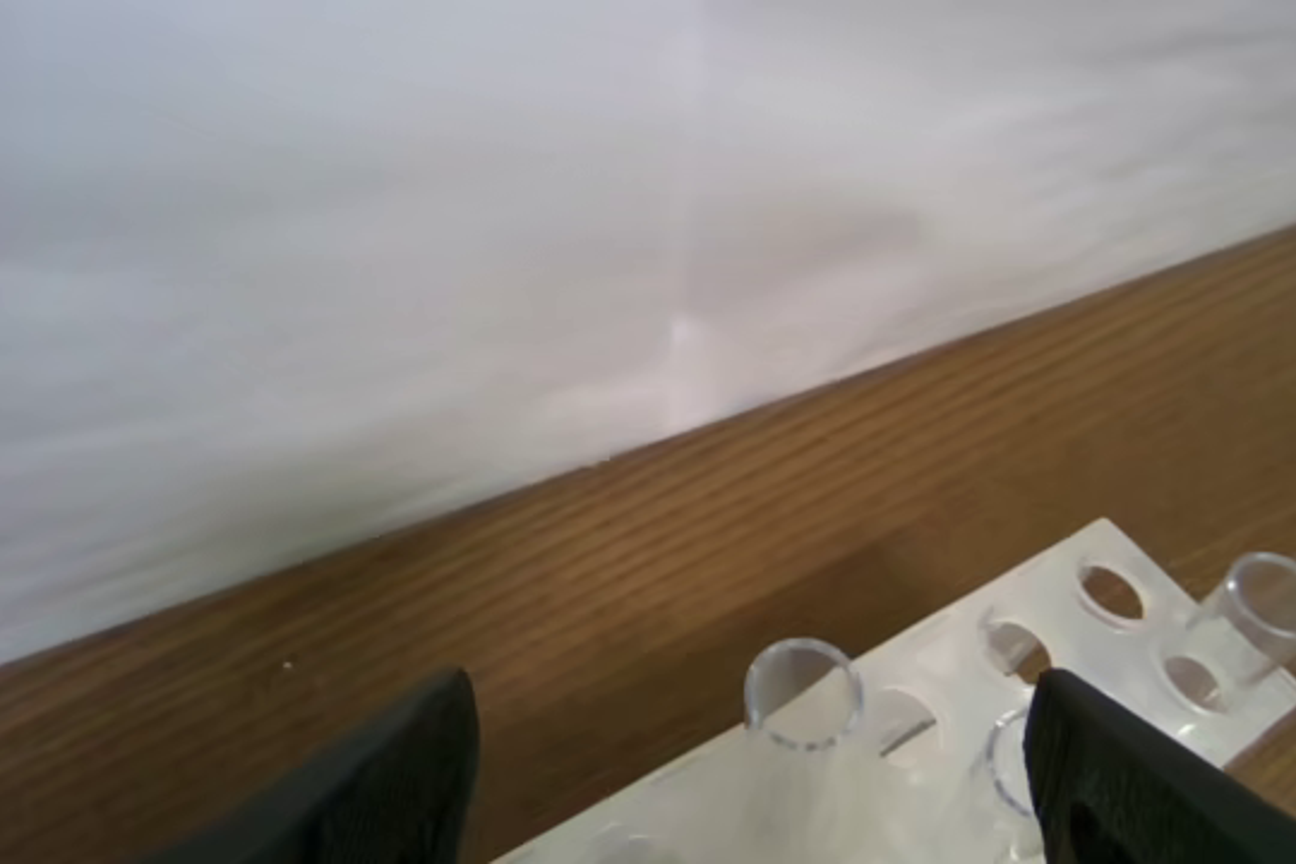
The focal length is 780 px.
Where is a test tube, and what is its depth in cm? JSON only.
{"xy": [1268, 613], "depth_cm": 14.2}
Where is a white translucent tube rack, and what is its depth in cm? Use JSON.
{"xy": [942, 682], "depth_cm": 15.1}
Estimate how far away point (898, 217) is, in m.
0.294
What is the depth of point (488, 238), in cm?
21.6
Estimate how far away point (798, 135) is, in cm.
24.4
